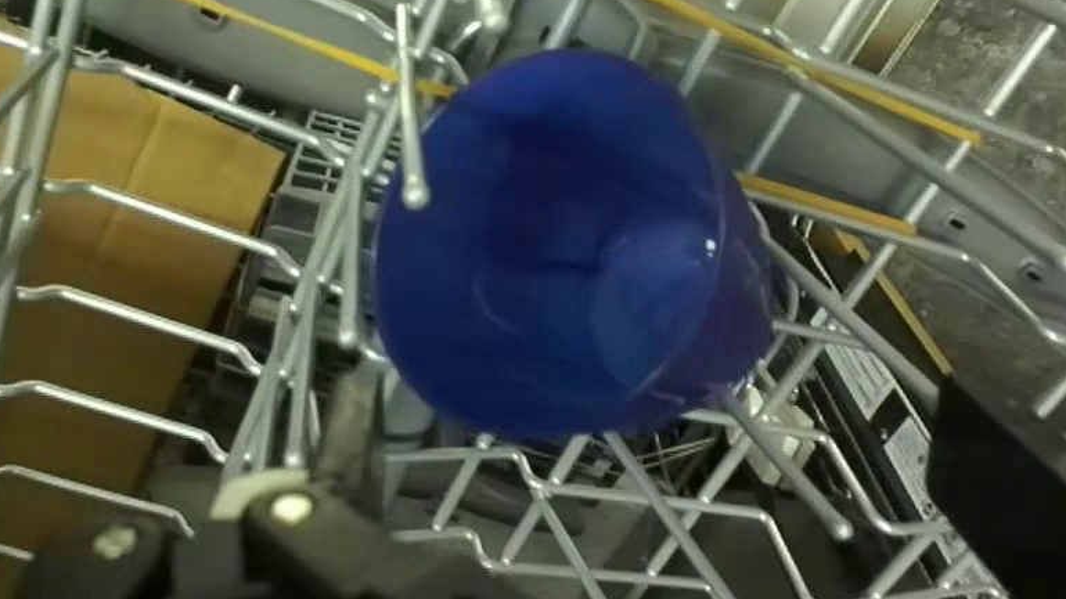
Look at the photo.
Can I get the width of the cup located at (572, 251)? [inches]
2.9 in, roughly.
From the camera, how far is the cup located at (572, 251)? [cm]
About 22.0 cm.
